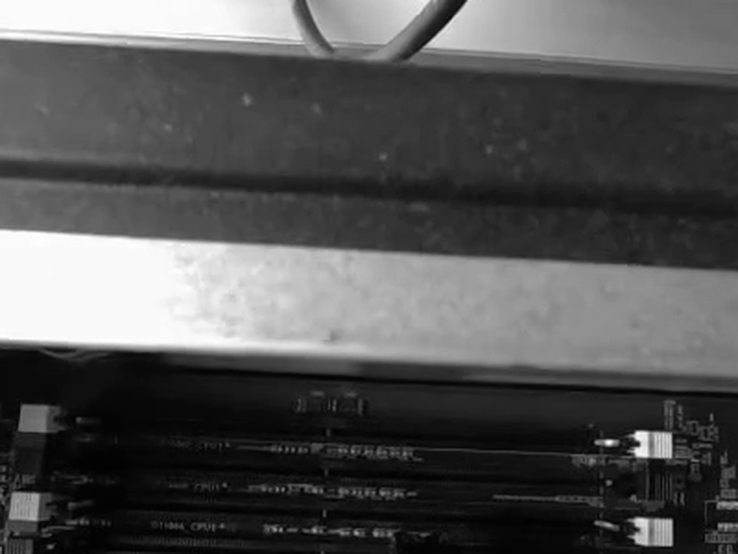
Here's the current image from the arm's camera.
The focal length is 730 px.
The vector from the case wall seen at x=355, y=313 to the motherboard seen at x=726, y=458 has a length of 183mm.
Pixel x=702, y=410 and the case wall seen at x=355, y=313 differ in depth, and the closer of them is the case wall seen at x=355, y=313.
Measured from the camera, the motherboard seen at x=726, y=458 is 192mm away.
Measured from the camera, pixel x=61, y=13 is 243mm away.
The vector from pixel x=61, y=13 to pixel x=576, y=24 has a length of 168mm.
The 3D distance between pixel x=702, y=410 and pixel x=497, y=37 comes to 135mm.
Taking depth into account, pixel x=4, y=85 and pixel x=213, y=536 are 160mm apart.
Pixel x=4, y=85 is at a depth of 45mm.
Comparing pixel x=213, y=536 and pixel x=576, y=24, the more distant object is pixel x=576, y=24.
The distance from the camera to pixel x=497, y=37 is 245mm.
